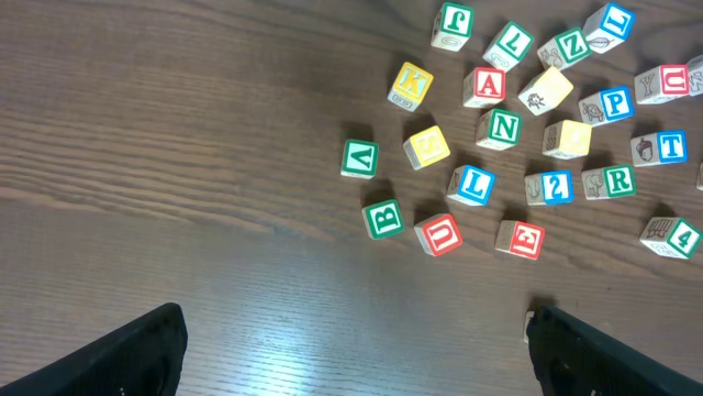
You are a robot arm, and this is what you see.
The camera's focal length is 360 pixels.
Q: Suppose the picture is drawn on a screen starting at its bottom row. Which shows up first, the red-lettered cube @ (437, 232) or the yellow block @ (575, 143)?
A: The red-lettered cube.
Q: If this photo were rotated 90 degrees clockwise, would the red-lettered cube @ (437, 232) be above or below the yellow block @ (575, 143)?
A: Above.
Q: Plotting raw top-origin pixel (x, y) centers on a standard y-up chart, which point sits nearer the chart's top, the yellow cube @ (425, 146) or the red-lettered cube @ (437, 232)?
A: The red-lettered cube.
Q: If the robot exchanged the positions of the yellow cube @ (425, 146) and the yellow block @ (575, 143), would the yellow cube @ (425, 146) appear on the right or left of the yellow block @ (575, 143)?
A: Right.
